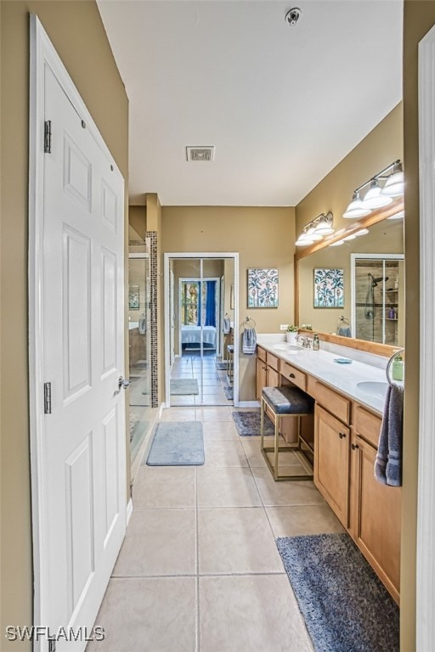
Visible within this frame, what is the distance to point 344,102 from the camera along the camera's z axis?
2086mm

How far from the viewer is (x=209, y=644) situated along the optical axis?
4.01 feet

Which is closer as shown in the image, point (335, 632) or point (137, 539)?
point (335, 632)

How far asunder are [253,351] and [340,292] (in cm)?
144

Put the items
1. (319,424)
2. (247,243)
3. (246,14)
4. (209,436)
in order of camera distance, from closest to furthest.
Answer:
(246,14), (319,424), (209,436), (247,243)

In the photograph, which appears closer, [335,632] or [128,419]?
[335,632]

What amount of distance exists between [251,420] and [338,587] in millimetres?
2233

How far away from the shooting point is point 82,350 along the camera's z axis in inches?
46.8

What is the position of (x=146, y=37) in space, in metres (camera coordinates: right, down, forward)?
(-0.36, -1.47, 1.59)

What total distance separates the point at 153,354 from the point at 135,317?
81cm

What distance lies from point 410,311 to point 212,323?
3518 mm

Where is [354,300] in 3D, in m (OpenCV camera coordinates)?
(1.22, -0.23, 2.78)

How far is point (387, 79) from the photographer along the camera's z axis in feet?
6.11

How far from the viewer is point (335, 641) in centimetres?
123

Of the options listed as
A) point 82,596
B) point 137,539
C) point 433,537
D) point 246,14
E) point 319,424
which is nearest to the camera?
point 433,537

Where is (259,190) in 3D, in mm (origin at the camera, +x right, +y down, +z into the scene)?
(491, -1583, 3650)

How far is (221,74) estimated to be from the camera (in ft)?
6.02

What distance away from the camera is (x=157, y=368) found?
387 cm

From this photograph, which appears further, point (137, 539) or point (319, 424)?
point (319, 424)

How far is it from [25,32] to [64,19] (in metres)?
0.37

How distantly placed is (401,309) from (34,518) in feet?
7.59

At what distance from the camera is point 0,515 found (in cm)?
72

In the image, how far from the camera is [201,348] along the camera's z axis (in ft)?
14.3
